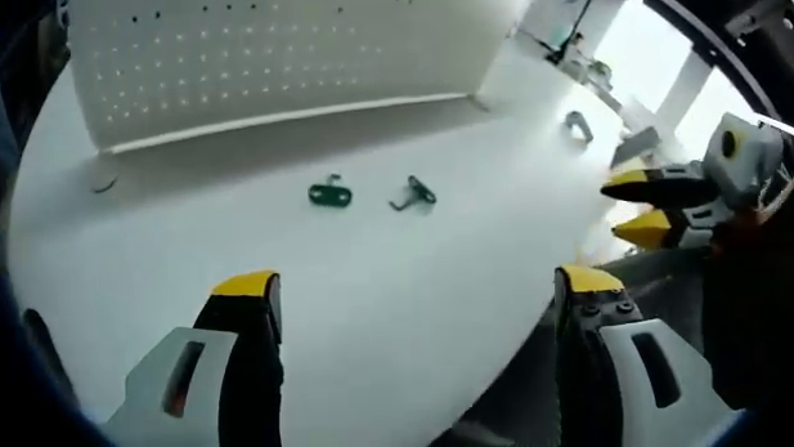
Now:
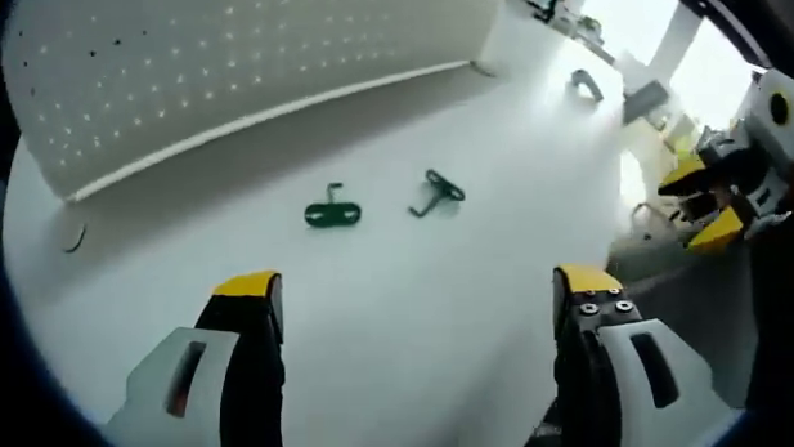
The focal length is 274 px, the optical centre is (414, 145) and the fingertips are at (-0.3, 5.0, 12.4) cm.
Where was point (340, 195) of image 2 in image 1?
[338, 183]
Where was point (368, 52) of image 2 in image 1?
[377, 74]
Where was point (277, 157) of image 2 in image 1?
[291, 149]
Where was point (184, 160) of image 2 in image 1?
[216, 139]
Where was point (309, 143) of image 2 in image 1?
[318, 142]
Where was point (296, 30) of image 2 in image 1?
[318, 48]
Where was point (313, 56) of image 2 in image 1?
[329, 71]
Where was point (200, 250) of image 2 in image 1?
[217, 210]
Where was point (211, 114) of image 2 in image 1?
[242, 106]
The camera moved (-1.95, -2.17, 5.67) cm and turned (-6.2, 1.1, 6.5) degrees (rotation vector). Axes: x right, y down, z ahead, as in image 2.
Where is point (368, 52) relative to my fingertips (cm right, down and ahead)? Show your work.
In image 1: (377, 74)
Lens distortion: small
With the camera's turn undone = (377, 74) rotated by (6.2, -1.1, -6.5) degrees = (360, 46)
Parallax in x = 360 - 368 = -8 px, too small to triangulate
Depth by eye: about 32.1 cm
Right of the camera: about -5.6 cm
Down from the camera: about -11.4 cm
From the fingertips = (right, down, depth) - fingertips = (-5.6, -11.4, 32.1) - (-0.3, 5.0, 12.4) = (-5.3, -16.4, 19.7) cm
Between the fingers? no
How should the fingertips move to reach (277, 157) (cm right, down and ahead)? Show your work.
In image 1: (291, 149)
Lens distortion: small
With the camera's turn undone = (291, 149) rotated by (6.2, -1.1, -6.5) degrees = (284, 134)
Parallax in y = 134 - 157 = -23 px
Pixels from centre = 134 - 145 = -11 px
Depth = (focal length * move down - pixels from centre * move ahead) / parallax = (274 * (-2.17) - (-11) * 5.67) / (-23) = (-594.58 - (-62.37)) / (-23) = -532.21 / (-23) = 23.1 cm
Right of the camera: about -12.6 cm
Down from the camera: about 1.2 cm
From the fingertips = (right, down, depth) - fingertips = (-12.6, 1.2, 23.1) - (-0.3, 5.0, 12.4) = (-12.3, -3.8, 10.7) cm
Between the fingers? no
